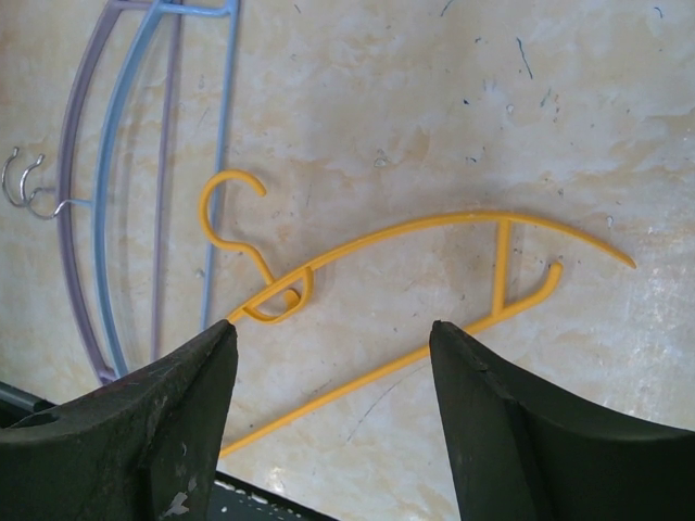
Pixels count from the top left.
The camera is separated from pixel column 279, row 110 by 32.9 centimetres.
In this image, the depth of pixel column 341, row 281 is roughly 32.6 centimetres.
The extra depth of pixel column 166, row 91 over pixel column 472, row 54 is 8.6 centimetres.
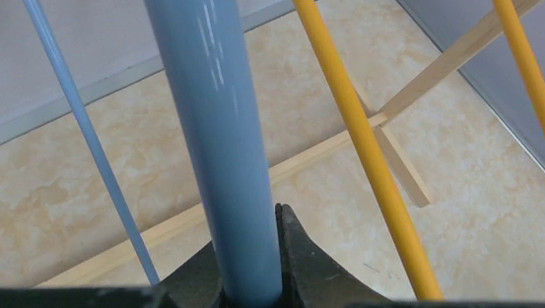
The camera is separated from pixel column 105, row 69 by 53.9 centimetres.
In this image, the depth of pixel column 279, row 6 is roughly 68.3 centimetres.
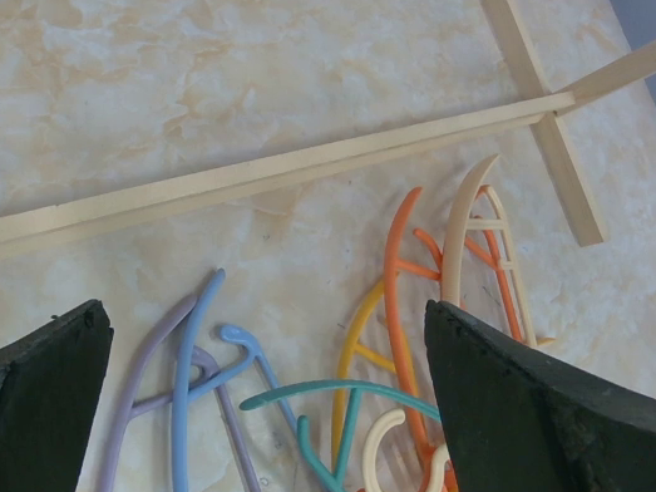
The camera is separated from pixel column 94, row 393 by 13.0 centimetres.
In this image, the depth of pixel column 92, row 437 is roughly 28.9 centimetres.
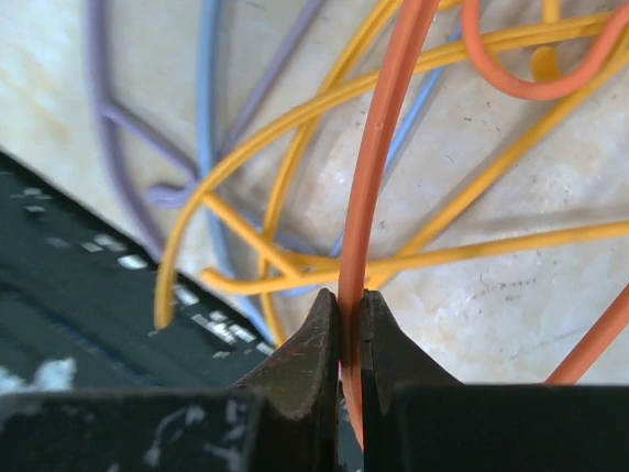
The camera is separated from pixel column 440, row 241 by 23.1 centimetres.
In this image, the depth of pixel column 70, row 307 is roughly 28.4 centimetres.
